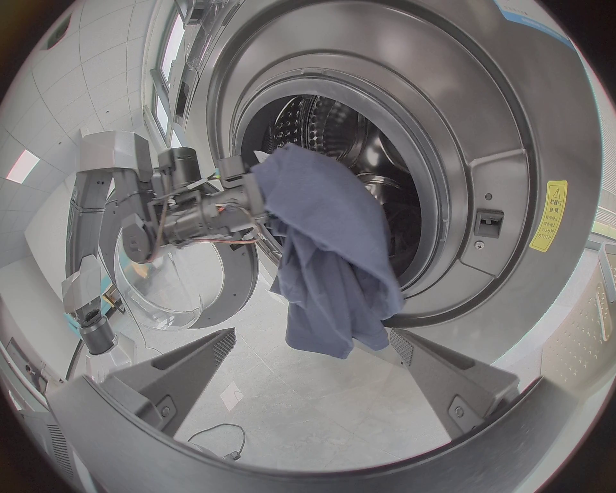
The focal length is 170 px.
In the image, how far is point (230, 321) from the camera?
2.571ft

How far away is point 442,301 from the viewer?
158mm

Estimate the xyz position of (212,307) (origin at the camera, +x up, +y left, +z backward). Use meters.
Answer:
(-0.167, 0.262, -0.395)

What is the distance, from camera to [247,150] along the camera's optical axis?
0.748 feet

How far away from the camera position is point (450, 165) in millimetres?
87

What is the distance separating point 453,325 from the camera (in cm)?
15.8

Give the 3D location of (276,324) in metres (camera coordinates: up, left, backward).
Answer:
(-0.341, 0.142, -0.678)

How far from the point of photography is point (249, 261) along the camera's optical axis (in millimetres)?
381

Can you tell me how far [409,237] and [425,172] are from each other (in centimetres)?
19.1

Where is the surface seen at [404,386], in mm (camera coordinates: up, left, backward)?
(-379, -255, -323)

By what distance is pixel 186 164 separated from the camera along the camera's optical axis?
0.572ft

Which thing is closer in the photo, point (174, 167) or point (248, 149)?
point (174, 167)

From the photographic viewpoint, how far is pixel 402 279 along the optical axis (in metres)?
0.187

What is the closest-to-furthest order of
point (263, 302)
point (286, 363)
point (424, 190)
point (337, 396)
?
point (424, 190), point (337, 396), point (286, 363), point (263, 302)

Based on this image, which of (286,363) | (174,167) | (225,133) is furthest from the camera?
(286,363)

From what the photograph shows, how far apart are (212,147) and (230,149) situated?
64 mm

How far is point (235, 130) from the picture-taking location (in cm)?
19.9

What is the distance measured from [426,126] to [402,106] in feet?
0.069

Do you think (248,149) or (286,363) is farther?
(286,363)

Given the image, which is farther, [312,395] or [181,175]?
[312,395]

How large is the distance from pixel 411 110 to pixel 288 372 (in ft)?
2.209

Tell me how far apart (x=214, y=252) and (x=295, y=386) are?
477 millimetres

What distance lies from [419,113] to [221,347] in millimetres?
191
